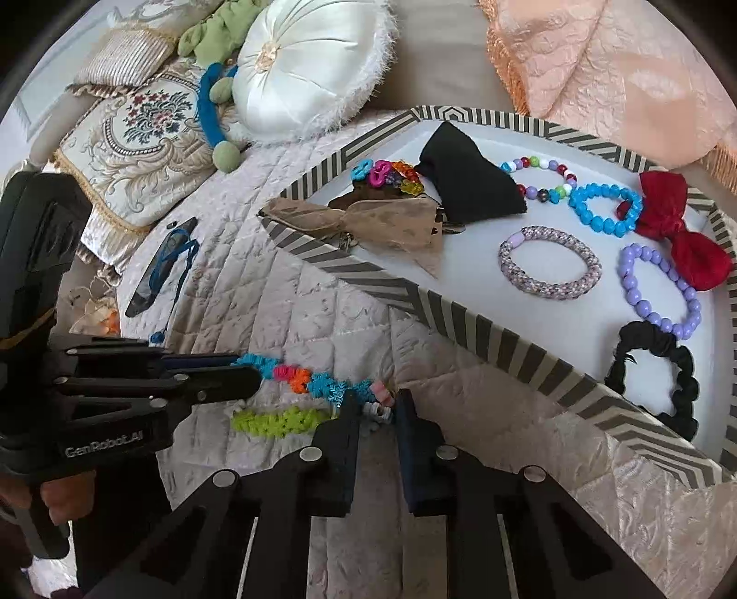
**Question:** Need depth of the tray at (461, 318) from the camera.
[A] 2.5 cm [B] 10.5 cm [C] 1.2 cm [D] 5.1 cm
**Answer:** B

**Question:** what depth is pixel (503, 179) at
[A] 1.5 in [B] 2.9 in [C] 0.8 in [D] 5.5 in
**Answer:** D

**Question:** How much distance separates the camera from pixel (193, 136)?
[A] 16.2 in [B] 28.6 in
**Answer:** A

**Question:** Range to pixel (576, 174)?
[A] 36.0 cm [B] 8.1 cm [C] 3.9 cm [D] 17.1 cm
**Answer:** D

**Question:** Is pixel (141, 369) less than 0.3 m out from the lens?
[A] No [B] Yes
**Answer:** B

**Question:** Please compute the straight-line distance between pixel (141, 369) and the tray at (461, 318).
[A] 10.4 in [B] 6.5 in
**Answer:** B

